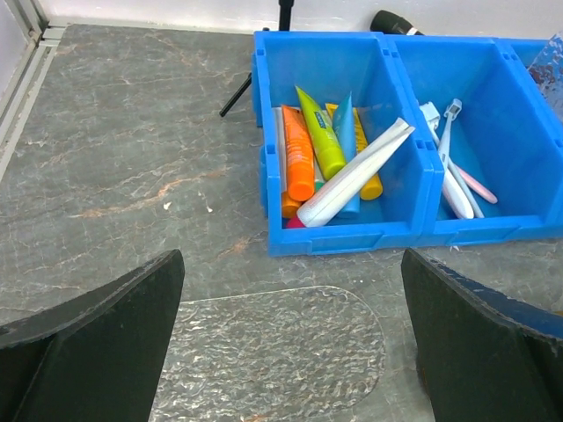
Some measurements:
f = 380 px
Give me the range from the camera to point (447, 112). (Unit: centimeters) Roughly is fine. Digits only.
52
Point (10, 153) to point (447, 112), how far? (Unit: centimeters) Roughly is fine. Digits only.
55
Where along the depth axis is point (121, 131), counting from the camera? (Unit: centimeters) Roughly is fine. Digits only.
48
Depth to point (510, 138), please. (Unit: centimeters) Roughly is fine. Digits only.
43
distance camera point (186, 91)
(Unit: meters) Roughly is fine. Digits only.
0.52
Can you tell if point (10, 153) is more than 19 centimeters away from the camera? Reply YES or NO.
YES
